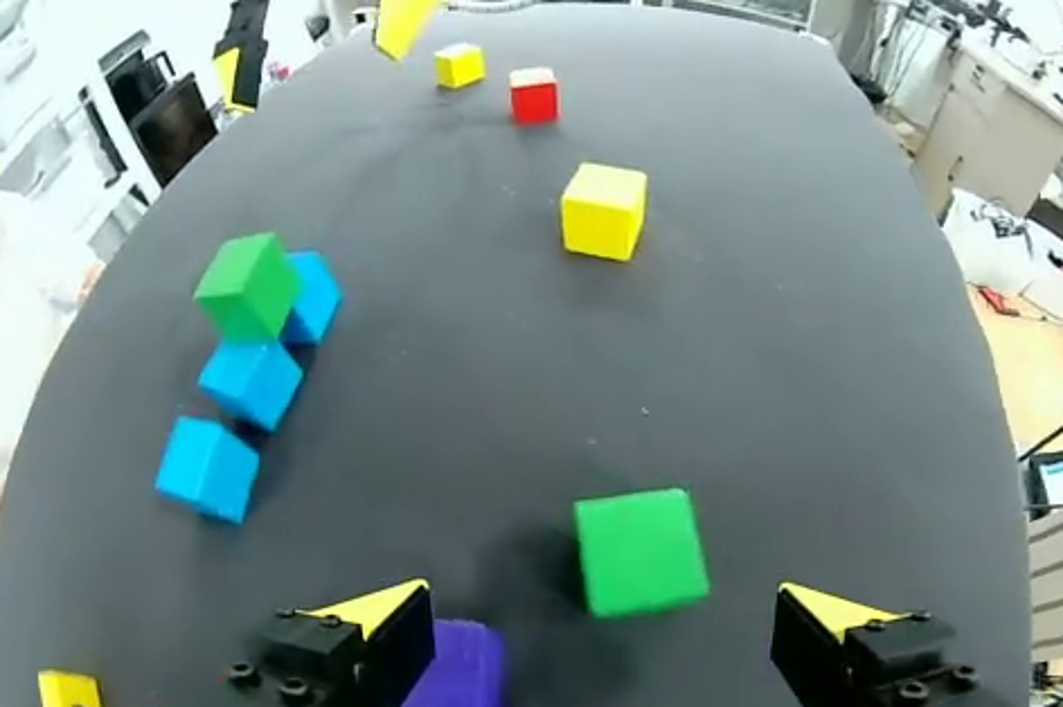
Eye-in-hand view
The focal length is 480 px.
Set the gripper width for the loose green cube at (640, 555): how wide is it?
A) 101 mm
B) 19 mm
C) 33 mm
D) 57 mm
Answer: C) 33 mm
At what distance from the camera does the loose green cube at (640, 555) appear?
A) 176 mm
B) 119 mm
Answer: B) 119 mm
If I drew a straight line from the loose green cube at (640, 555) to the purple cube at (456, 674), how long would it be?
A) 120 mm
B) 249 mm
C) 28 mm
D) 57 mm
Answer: D) 57 mm
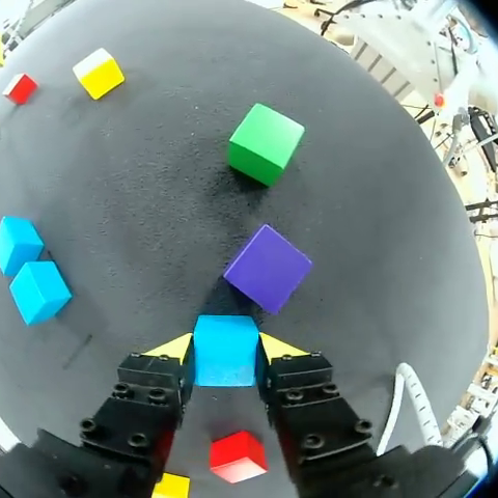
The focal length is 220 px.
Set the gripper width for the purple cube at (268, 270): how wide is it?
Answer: 30 mm
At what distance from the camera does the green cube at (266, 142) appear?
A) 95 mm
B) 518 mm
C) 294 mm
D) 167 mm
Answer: A) 95 mm
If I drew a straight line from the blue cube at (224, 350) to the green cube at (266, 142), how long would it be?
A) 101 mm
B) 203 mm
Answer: A) 101 mm
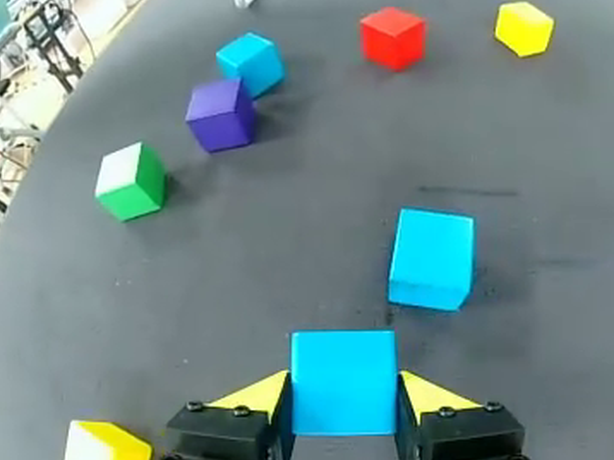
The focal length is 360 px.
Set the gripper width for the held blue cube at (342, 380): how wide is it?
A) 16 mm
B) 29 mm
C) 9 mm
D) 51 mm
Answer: B) 29 mm
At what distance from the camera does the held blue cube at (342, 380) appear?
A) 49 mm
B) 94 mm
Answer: B) 94 mm
